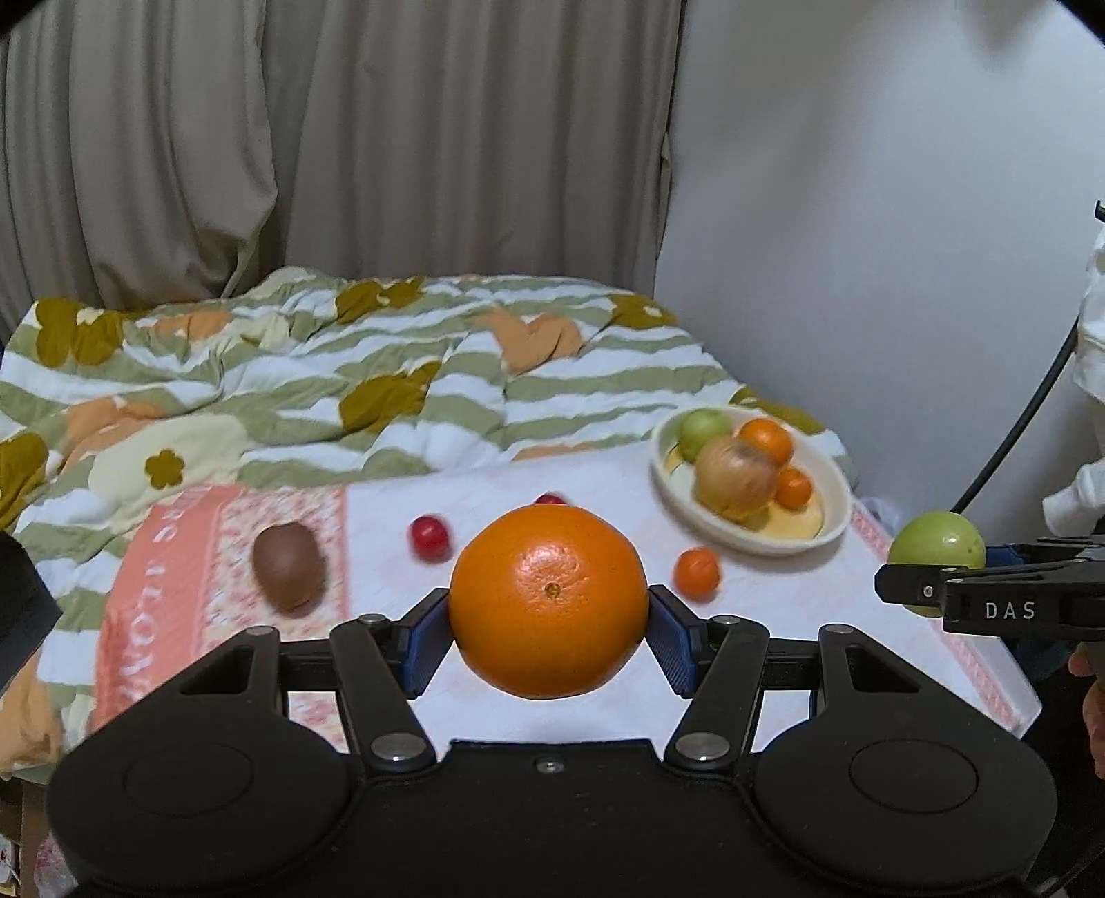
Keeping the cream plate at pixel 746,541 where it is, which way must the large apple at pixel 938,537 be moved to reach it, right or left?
left
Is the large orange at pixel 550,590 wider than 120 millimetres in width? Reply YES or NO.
NO
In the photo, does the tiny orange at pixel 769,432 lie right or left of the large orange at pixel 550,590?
right
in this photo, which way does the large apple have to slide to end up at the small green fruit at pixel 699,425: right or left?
left
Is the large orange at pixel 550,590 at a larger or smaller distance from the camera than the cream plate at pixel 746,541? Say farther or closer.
closer
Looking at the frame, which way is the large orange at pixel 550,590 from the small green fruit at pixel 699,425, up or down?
down
